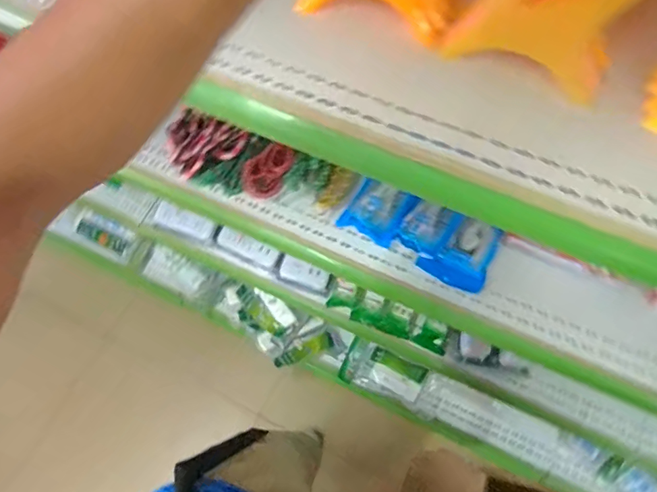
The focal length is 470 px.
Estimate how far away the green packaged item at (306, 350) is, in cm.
140.1
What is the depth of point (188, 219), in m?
1.097
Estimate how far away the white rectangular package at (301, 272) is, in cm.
107.3
